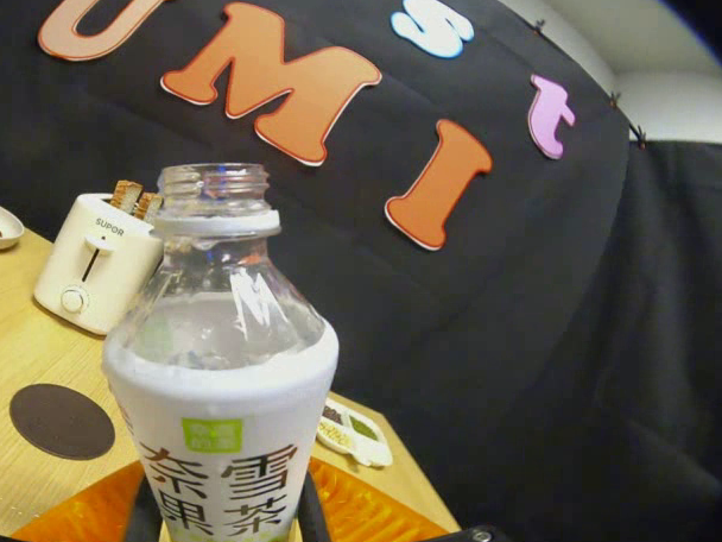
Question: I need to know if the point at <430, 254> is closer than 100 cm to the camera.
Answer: Yes

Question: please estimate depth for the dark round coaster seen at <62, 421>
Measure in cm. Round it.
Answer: About 22 cm from the camera.

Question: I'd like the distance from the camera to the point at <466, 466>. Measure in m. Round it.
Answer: It's roughly 0.84 m from the lens.

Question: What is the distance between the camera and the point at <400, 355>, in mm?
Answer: Depth: 799 mm.

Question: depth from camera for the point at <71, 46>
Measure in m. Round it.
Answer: Estimated at 0.52 m.

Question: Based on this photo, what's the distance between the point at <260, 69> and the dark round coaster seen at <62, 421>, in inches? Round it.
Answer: Around 28 in, point to point.

